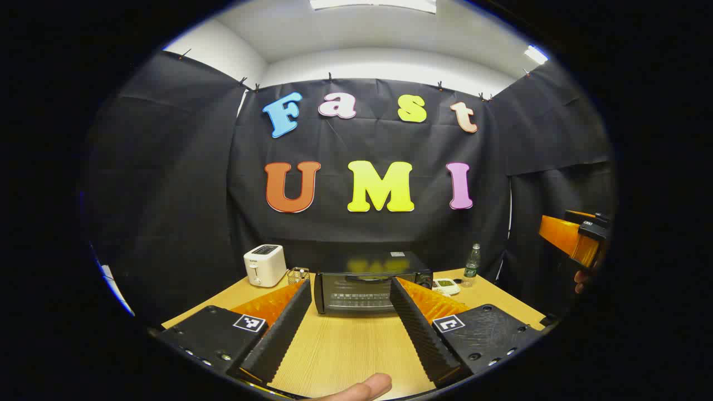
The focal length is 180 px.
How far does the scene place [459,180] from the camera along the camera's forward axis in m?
0.816

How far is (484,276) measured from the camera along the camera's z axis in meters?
0.755

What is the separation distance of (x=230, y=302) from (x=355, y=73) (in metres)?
1.501

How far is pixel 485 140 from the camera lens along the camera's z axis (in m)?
0.825

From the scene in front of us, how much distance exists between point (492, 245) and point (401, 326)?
2.541ft

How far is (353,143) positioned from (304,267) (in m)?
0.733

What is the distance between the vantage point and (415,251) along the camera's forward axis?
79.6cm

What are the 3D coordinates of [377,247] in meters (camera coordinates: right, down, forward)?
(0.106, 0.219, 0.795)

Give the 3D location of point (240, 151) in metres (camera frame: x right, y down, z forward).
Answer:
(-0.617, -0.334, 0.785)

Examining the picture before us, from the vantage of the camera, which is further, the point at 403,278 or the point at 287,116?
the point at 287,116

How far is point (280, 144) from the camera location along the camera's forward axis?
32.66 inches

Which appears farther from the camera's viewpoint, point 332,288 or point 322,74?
point 322,74

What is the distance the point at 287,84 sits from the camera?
845mm

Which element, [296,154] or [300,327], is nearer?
[300,327]

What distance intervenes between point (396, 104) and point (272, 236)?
1.062 m

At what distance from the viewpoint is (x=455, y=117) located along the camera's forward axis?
0.855 m

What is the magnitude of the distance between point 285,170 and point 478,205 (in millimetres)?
1048

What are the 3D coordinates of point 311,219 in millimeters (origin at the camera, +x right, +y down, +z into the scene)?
(-197, 73, 803)

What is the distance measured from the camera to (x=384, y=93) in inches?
34.15

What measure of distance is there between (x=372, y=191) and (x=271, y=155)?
56.0 cm

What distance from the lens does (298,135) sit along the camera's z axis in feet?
2.746
